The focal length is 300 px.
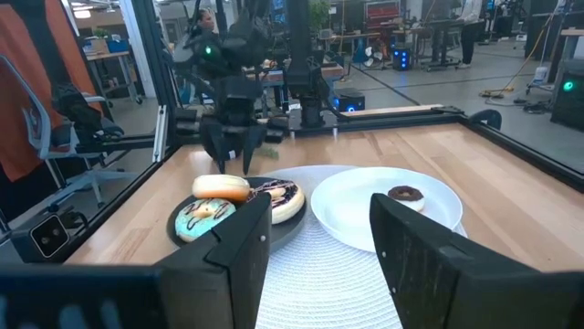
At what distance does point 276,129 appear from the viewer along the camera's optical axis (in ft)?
1.59

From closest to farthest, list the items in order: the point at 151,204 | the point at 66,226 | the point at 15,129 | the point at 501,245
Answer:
the point at 501,245, the point at 66,226, the point at 151,204, the point at 15,129

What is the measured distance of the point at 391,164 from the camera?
0.55 metres

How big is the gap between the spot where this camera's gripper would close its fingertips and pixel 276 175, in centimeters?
44.0

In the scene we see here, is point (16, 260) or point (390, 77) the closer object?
point (16, 260)

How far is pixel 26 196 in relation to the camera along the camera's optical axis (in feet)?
7.20

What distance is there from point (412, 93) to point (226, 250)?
3941 millimetres

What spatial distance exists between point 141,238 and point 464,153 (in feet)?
1.90

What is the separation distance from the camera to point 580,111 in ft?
8.76

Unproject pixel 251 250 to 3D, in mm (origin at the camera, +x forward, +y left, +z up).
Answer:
(77, 11, -23)

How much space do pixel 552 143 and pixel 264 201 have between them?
3145mm

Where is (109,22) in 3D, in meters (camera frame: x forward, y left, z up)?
(3.677, 2.288, 1.769)

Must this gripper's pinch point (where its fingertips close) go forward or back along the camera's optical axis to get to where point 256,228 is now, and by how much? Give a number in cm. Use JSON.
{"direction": "back", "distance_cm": 2.8}

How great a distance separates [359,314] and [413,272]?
0.730 ft

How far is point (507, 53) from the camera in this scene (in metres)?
4.47

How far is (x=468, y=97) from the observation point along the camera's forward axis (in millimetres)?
3314

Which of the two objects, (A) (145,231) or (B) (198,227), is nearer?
(B) (198,227)

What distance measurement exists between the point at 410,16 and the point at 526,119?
219.4 centimetres

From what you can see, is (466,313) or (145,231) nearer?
(466,313)

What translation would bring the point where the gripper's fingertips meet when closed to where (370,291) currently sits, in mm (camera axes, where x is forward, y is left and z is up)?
(183, -67, -108)

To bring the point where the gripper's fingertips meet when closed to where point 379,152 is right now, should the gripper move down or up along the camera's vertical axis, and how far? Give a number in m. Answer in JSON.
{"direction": "up", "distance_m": 0.042}

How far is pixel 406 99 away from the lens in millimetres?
3390

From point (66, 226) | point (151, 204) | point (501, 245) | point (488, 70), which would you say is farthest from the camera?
point (488, 70)

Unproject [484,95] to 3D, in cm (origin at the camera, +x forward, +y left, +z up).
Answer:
(332.9, -218.4, 77.0)

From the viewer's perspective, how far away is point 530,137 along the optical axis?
100.22 inches

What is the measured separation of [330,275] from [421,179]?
219 mm

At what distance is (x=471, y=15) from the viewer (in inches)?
168.25
